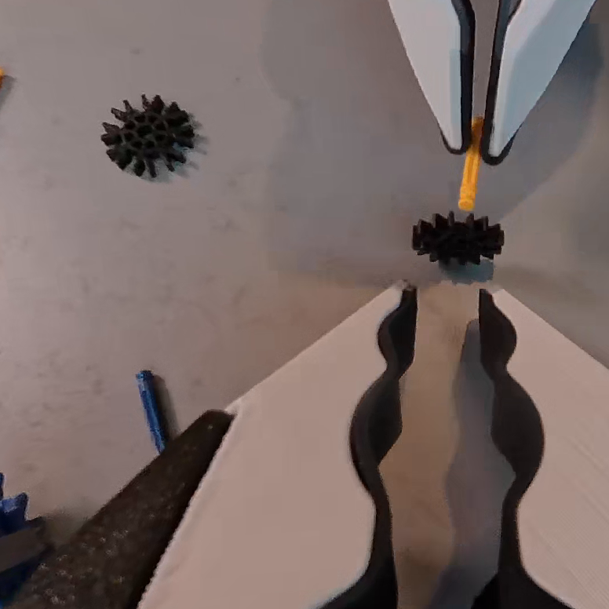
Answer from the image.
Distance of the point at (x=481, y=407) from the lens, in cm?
Estimated at 15 cm.
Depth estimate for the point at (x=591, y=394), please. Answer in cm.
9 cm or so.
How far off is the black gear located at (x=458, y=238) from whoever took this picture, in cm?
15 cm from the camera.
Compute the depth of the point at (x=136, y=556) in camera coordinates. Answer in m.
0.08 m, roughly.
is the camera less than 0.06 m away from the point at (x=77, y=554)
No.
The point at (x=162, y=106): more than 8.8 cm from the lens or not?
Yes.
